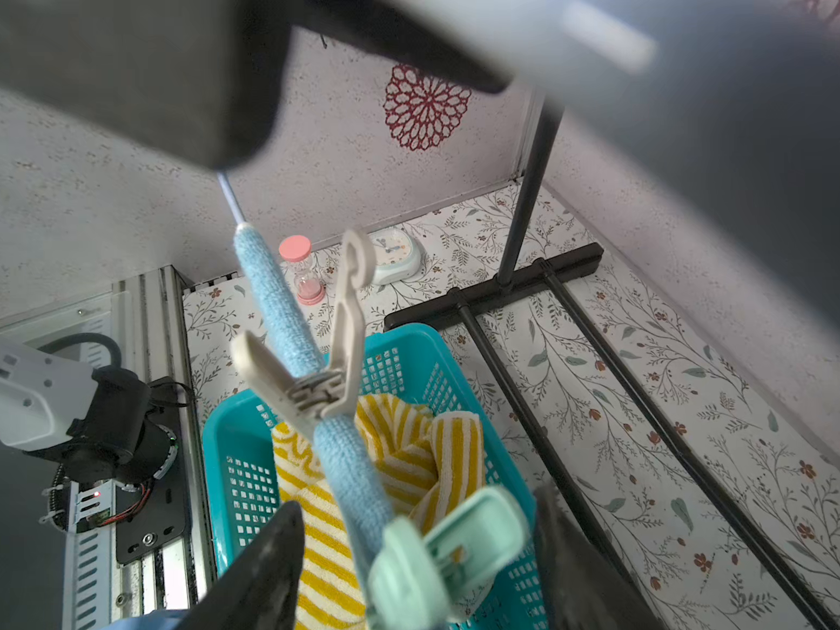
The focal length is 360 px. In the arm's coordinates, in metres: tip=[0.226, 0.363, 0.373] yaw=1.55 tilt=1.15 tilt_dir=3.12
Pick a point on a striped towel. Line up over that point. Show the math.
Striped towel: at (426, 451)
Spot straight below the gripper: (421, 609)
Offset right in the image ≈ 0.004 m
Offset up in the image ≈ 0.110 m
Image right, in the arm's axes = (cos(yaw), sin(yaw)) = (cos(1.55), sin(1.55)) = (0.021, 1.000)
Image up, in the arm's axes = (-sin(yaw), cos(yaw)) = (-1.000, 0.021)
Move = offset right × image right + offset up × image up = 0.004 × (0.021, 1.000) + 0.110 × (-1.000, 0.021) = (-0.110, 0.006) m
Target = tip + move = (0.226, 0.363) + (-0.110, 0.006) = (0.116, 0.369) m
Length of the move = √((-0.110)² + 0.006²) = 0.110 m
Lined up before the move (within 0.02 m)? 0.110 ≥ 0.02, so no
